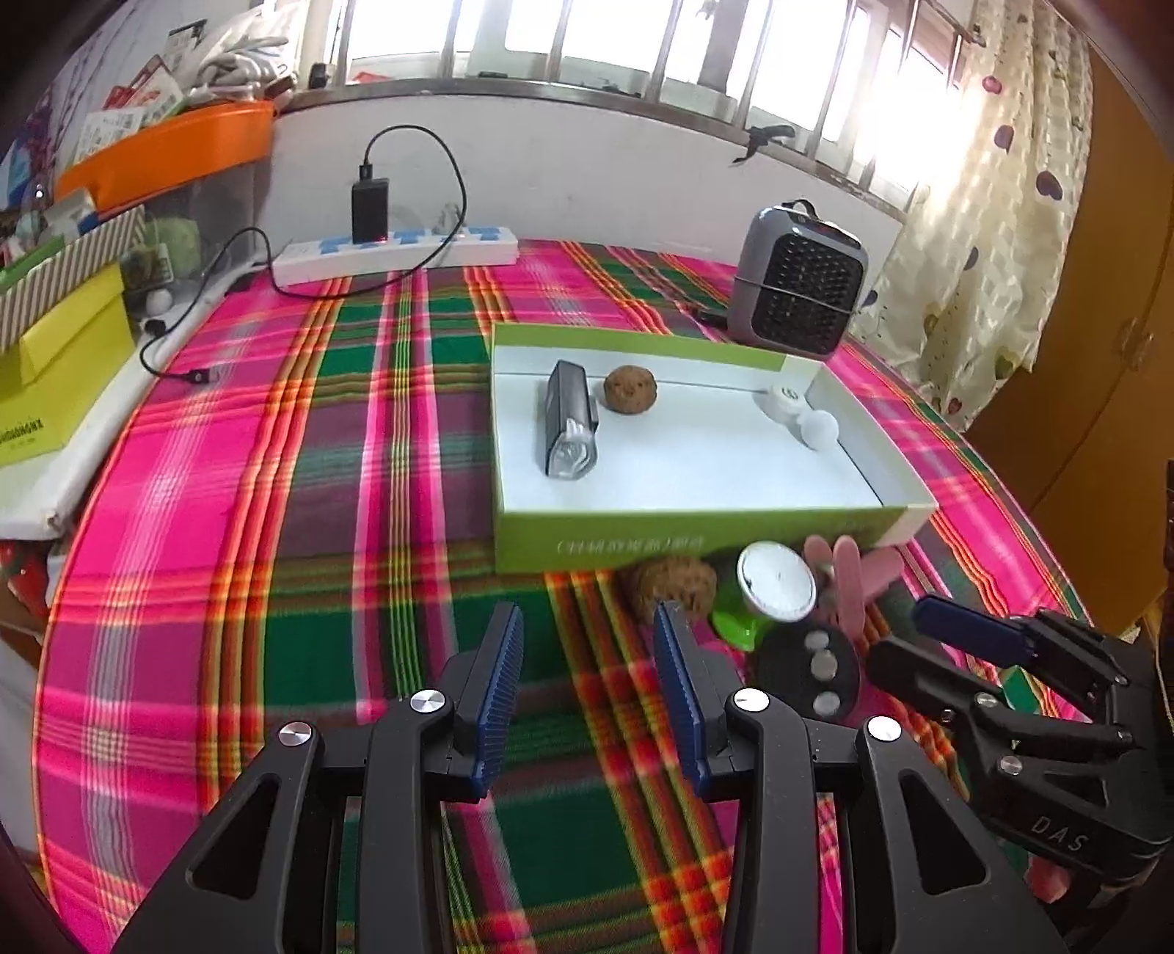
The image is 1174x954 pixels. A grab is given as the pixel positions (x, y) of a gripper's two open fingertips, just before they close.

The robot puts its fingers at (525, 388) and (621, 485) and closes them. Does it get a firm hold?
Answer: Yes

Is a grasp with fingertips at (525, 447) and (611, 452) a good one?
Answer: Yes

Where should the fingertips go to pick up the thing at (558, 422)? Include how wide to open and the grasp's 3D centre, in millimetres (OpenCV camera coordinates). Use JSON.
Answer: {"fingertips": [[524, 426], [613, 435]], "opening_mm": 46, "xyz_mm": [-9, -35, 228]}

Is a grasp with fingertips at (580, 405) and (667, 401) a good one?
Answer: No

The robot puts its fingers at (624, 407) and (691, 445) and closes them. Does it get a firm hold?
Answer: No

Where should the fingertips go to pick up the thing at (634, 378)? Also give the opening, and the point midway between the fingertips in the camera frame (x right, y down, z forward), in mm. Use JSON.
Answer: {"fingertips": [[597, 385], [663, 418]], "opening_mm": 44, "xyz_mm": [25, -57, 258]}

